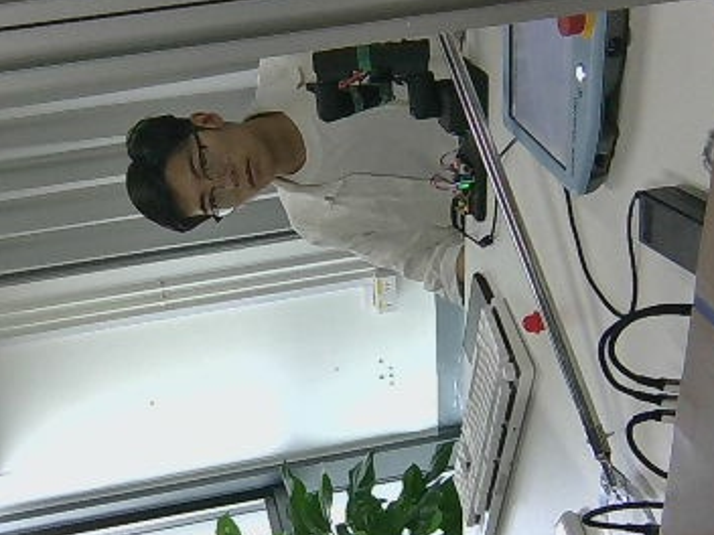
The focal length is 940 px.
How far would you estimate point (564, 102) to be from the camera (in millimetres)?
911

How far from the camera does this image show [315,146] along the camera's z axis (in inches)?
63.59

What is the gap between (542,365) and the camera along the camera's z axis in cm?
113.9

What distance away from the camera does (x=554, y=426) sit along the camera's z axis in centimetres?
113.5

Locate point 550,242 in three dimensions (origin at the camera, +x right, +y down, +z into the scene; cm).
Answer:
(21.5, -2.8, 107.2)

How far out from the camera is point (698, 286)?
2.095ft

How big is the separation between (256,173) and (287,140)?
0.091 m

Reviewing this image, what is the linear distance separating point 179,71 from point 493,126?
0.770 m

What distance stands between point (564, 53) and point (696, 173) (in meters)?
0.193

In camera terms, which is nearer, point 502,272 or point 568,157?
point 568,157

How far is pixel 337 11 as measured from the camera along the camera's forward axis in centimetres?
47.5

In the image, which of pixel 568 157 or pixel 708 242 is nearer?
pixel 708 242

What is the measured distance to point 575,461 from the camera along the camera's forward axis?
109.5 centimetres

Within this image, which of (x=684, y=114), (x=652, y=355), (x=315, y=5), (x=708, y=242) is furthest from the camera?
(x=652, y=355)

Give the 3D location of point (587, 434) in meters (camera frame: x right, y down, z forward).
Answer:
(0.237, 0.173, 0.983)

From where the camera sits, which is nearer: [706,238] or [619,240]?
[706,238]

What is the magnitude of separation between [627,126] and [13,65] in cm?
57.6

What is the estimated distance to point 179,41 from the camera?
0.464 metres

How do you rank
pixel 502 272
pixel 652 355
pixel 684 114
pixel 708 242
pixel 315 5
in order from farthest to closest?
1. pixel 502 272
2. pixel 652 355
3. pixel 684 114
4. pixel 708 242
5. pixel 315 5

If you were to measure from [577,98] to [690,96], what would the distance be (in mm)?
142

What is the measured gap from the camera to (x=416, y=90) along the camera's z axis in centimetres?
123.4

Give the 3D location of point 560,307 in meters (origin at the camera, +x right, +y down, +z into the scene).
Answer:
(0.227, 0.045, 1.070)

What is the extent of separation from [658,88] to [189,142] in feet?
2.951
